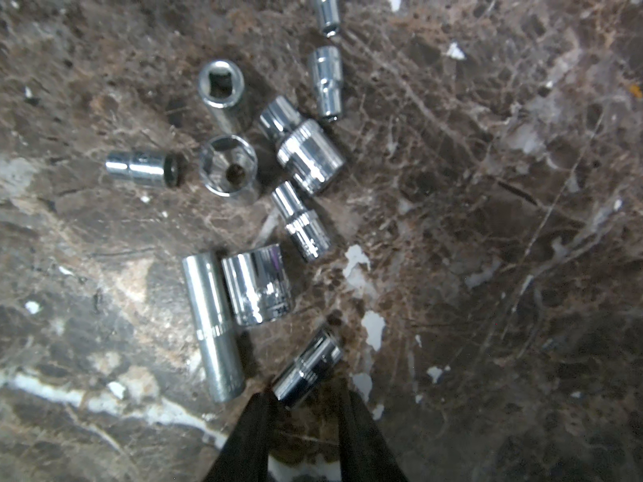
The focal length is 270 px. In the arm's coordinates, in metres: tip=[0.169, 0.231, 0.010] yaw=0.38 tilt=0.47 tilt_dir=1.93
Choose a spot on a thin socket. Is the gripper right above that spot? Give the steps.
Thin socket: pixel (212, 315)
Where the gripper would land: (303, 400)
Error right in the image ~ -0.028 m
Error up in the image ~ 0.030 m
Image right, in the arm's axes = (cos(yaw), sin(yaw)) = (cos(0.38), sin(0.38)) = (0.929, 0.371)
Image up, in the arm's axes = (-sin(yaw), cos(yaw)) = (-0.371, 0.929)
Move = error right * image right + error up * image up = -0.028 * (0.929, 0.371) + 0.030 * (-0.371, 0.929) = (-0.037, 0.017) m
Goal = tip + move = (0.169, 0.231) + (-0.037, 0.017) = (0.132, 0.248) m
Length of the move = sqrt((-0.037)**2 + 0.017**2) = 0.041 m
Lined up (within 0.02 m)? 0.041 >= 0.02, so no
